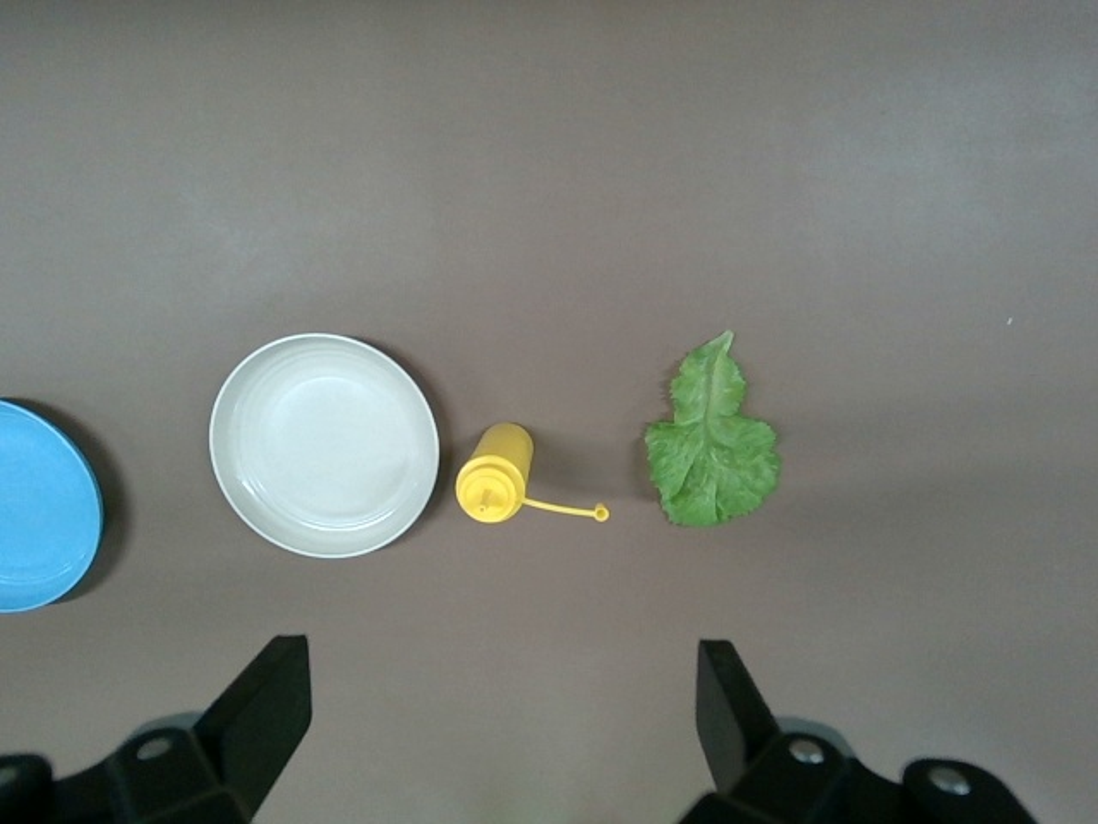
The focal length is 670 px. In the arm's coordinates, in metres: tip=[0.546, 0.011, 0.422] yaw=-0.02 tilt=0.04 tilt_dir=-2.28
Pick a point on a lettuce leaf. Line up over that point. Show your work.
Lettuce leaf: pixel (714, 464)
Spot straight below the gripper: (548, 411)
Gap right in the image ≈ 0.144 m
Gap up in the image ≈ -0.045 m
Image right, in the arm's axes = (cos(yaw), sin(yaw)) = (cos(-0.02), sin(-0.02)) = (1.000, -0.020)
Image up, in the arm's axes = (-sin(yaw), cos(yaw)) = (0.020, 1.000)
Move = gap right · image right + gap up · image up = 0.144 · (1.000, -0.020) + (-0.045) · (0.020, 1.000) = (0.143, -0.048) m
Target = tip + move = (0.546, 0.011) + (0.143, -0.048) = (0.689, -0.037) m
Distance to move = √(0.143² + (-0.048)²) = 0.151 m
Lined up before moving (within 0.02 m)? 0.151 ≥ 0.02, so no
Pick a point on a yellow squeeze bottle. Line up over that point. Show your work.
Yellow squeeze bottle: pixel (493, 476)
Spot straight below the gripper: (548, 411)
Gap right in the image ≈ -0.034 m
Gap up in the image ≈ -0.022 m
Image right, in the arm's axes = (cos(yaw), sin(yaw)) = (cos(-0.02), sin(-0.02)) = (1.000, -0.020)
Image up, in the arm's axes = (-sin(yaw), cos(yaw)) = (0.020, 1.000)
Move = gap right · image right + gap up · image up = -0.034 · (1.000, -0.020) + (-0.022) · (0.020, 1.000) = (-0.034, -0.021) m
Target = tip + move = (0.546, 0.011) + (-0.034, -0.021) = (0.512, -0.010) m
Distance to move = √((-0.034)² + (-0.021)²) = 0.040 m
Lined up before moving (within 0.02 m)? 0.040 ≥ 0.02, so no
